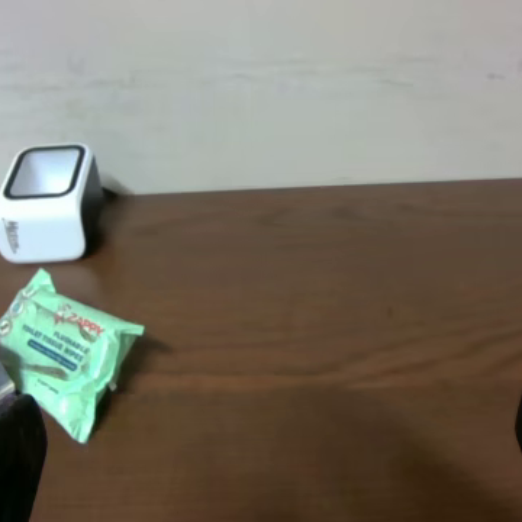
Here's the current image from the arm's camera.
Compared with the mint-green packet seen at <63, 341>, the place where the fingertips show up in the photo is lower.
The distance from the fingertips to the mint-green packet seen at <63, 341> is 25.6cm.
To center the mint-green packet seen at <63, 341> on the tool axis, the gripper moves 13.8cm to the left and 10.7cm down.
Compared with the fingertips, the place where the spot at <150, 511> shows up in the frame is lower.
